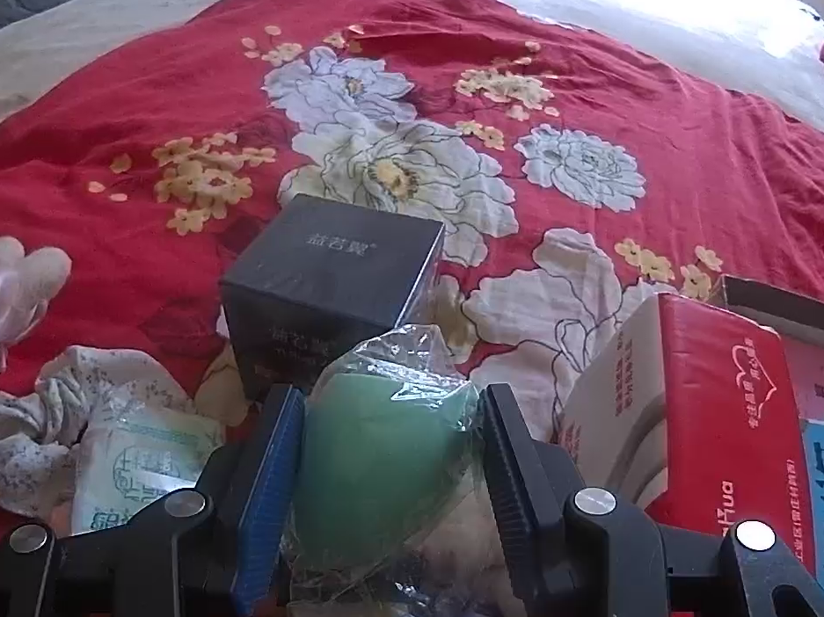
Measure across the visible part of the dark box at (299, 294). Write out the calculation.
True size ≈ 9.7 cm
Opposite edges: (230, 339), (419, 218)
Size in the image = √((419 − 230)² + (339 − 218)²) = 224 px
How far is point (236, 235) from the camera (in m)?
0.309
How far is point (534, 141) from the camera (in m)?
0.414
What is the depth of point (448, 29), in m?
0.547
